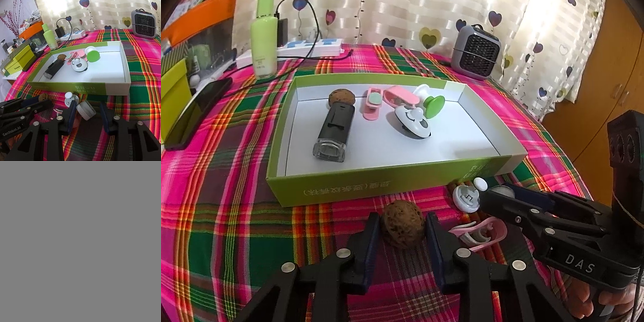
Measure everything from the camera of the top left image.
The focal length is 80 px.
- Check whether the distance from the camera to the grey-white disc at pixel (85, 110) is below 2.3 inches.
- no
- What's the camera's distance to the grey heater at pixel (144, 25)?
- approximately 7.6 inches
- For this image, determine the depth of point (68, 70).
- approximately 8.5 inches
- Guess how far point (149, 122) is from the lens.
- approximately 2.9 inches
- Report the depth value at point (57, 75).
- approximately 8.5 inches
- Which would the camera see as farther away: point (102, 17) or point (48, 114)?
- point (102, 17)
